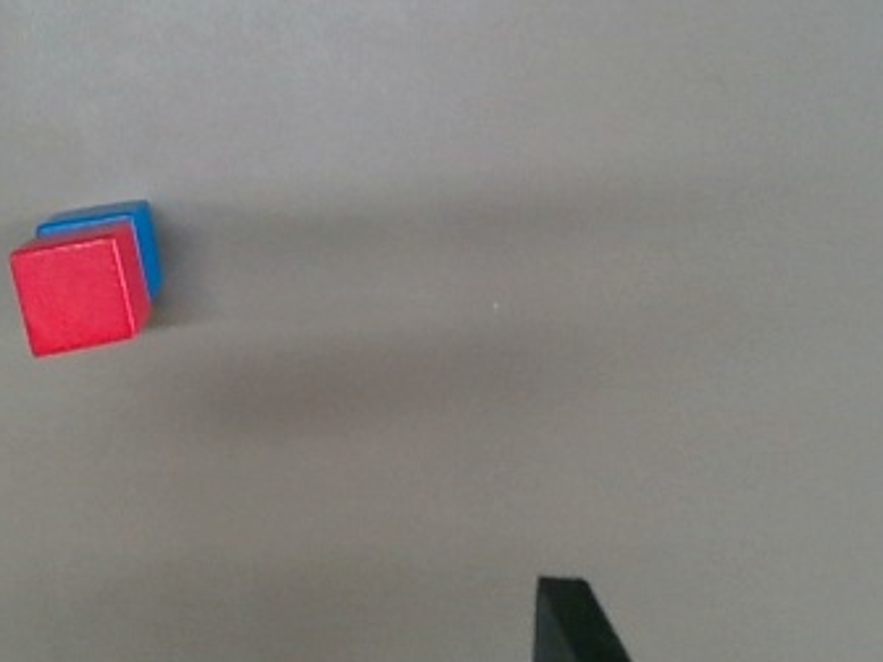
Tell me how the hand must move, in its own frame, to be at the blue block at column 145, row 240.
[1] 7.0 cm right, 1.2 cm up, 36.1 cm forward
[2] 7.0 cm left, 1.2 cm up, 36.1 cm forward
2
How far does the hand have to reach forward to get level with the red block at column 82, row 295?
[1] 84.2 cm
[2] 29.3 cm
[3] 142.7 cm
[4] 49.7 cm
2
Looking at the image, how far left or right of the fingertips is the red block at column 82, row 295?
[1] 8.9 cm left
[2] 8.9 cm right
1
